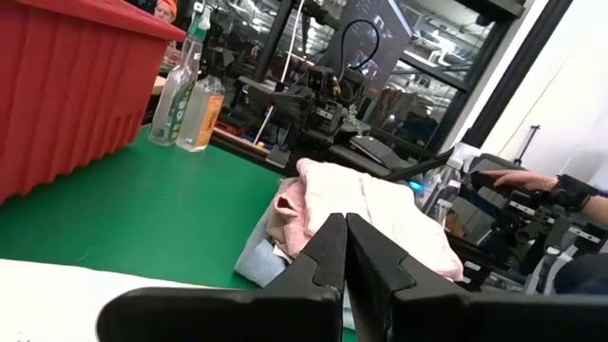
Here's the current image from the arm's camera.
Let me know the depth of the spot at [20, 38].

The depth is 21.9 cm.

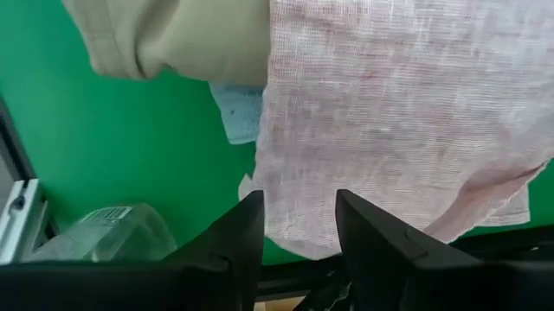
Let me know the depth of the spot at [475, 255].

The depth is 22.1 cm.

